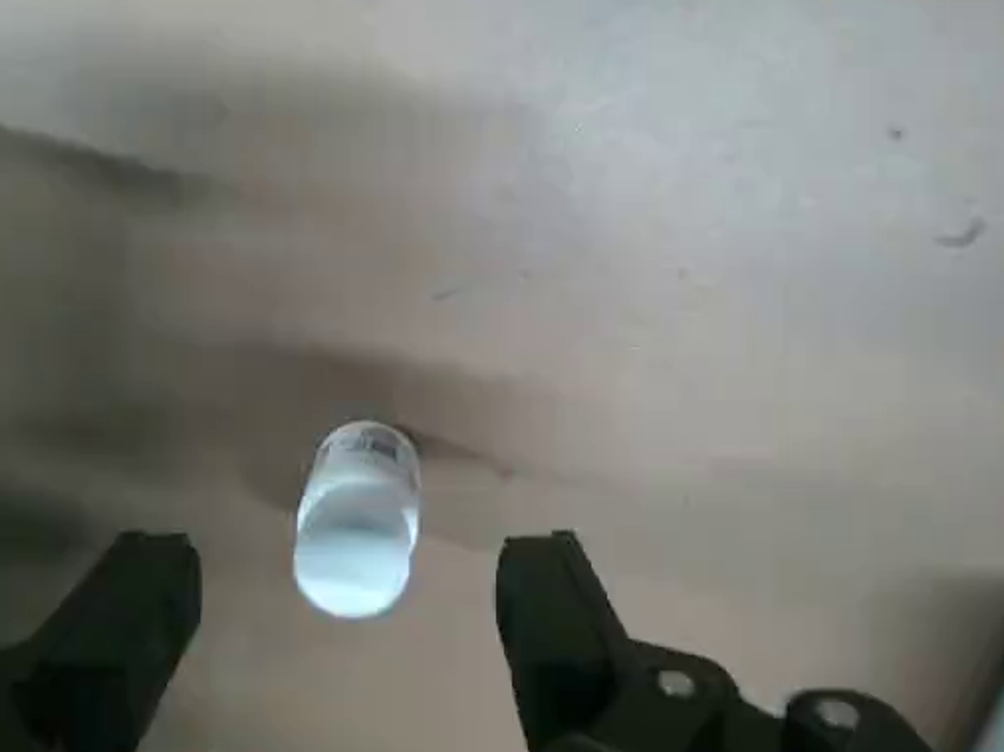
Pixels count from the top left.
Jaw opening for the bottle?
about 1.2 inches
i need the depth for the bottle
about 7.6 inches
